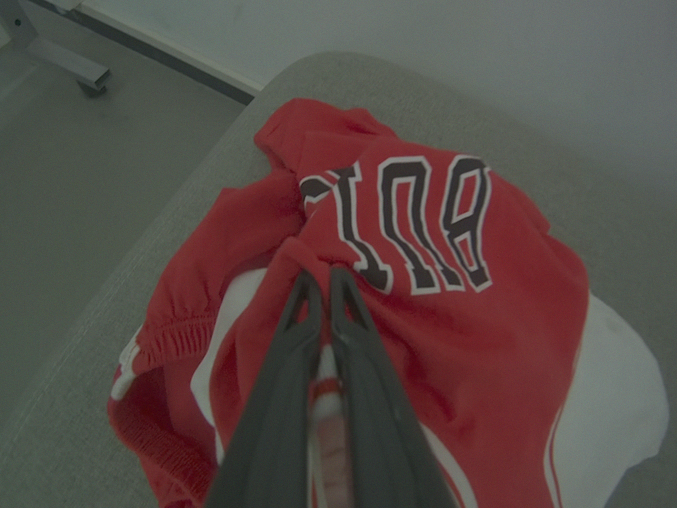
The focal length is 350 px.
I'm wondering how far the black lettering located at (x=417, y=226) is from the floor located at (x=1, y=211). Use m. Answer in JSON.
{"estimate_m": 0.733}
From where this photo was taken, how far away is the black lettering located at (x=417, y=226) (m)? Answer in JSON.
{"estimate_m": 0.154}
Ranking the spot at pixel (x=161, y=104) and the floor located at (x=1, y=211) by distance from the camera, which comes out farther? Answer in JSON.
{"estimate": "spot at pixel (x=161, y=104)"}
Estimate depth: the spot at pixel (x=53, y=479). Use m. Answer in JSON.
{"estimate_m": 0.155}
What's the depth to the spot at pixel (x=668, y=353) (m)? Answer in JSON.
{"estimate_m": 0.245}
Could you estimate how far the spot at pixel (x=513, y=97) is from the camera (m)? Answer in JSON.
{"estimate_m": 0.463}
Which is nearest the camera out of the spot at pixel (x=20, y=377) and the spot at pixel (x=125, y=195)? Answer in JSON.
{"estimate": "spot at pixel (x=20, y=377)"}
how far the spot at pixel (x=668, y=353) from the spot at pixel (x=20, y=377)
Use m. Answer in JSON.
{"estimate_m": 0.732}
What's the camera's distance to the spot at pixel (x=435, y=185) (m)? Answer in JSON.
{"estimate_m": 0.166}
